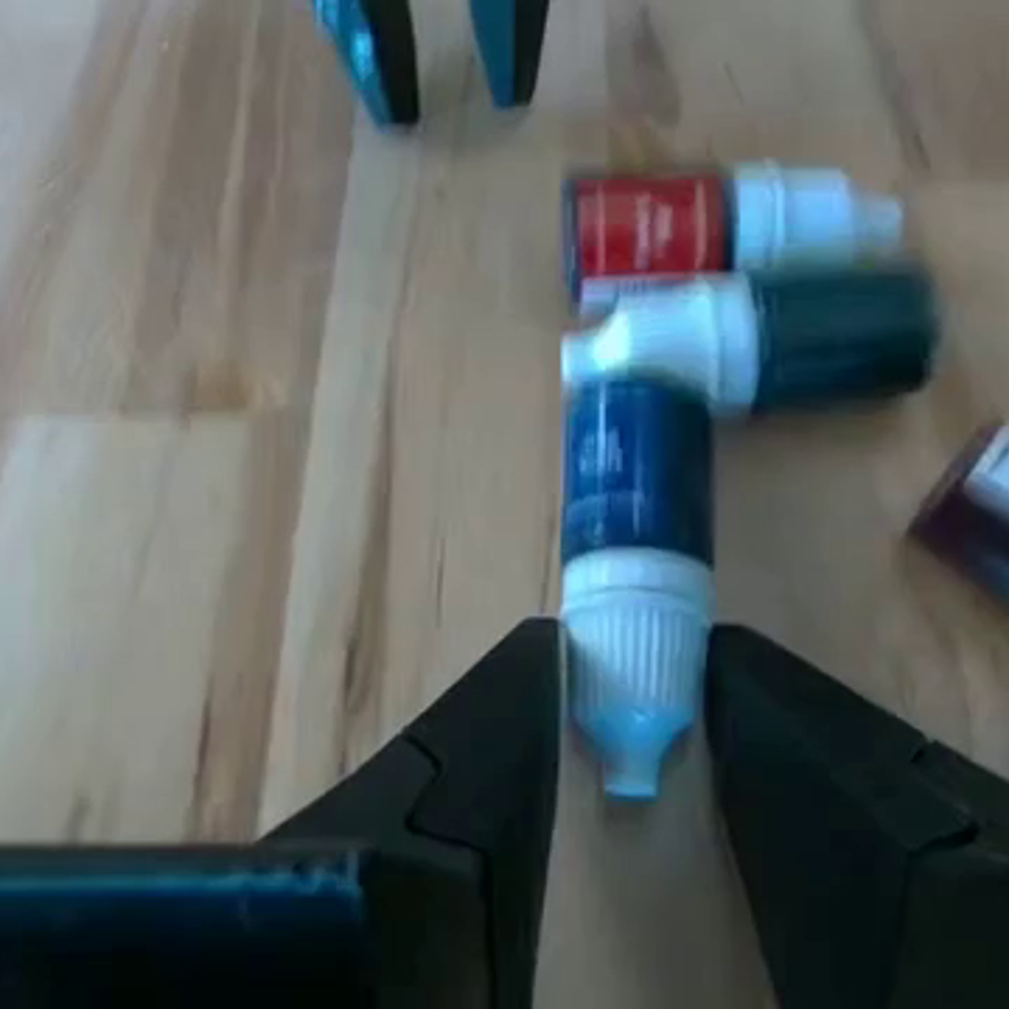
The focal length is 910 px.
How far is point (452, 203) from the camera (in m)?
0.16
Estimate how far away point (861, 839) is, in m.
0.07
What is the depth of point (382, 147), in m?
0.17
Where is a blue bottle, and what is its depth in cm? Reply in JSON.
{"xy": [634, 480], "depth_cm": 10.9}
